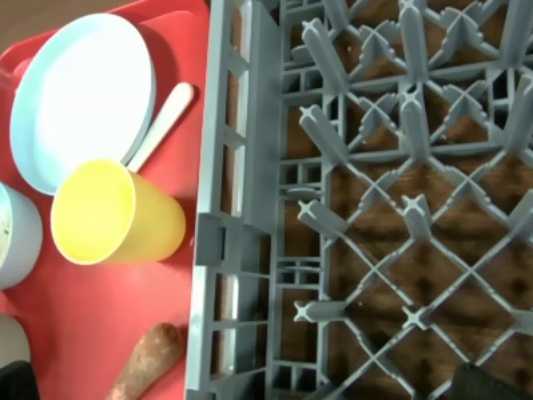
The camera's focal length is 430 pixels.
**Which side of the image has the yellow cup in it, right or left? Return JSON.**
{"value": "left"}

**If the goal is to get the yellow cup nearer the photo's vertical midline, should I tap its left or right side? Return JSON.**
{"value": "left"}

